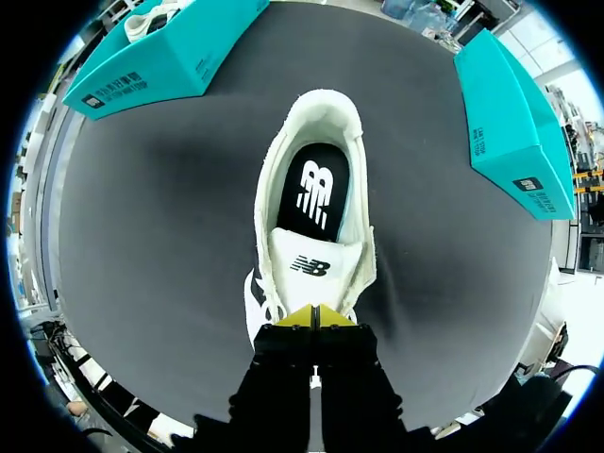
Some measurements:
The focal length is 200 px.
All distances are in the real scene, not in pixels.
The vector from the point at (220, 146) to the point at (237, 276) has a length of 0.156 m.
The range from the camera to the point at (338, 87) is 0.213 m.
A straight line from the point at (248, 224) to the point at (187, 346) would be 0.210 m long.
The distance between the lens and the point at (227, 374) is 0.214 m.
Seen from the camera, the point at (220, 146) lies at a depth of 0.203 m.
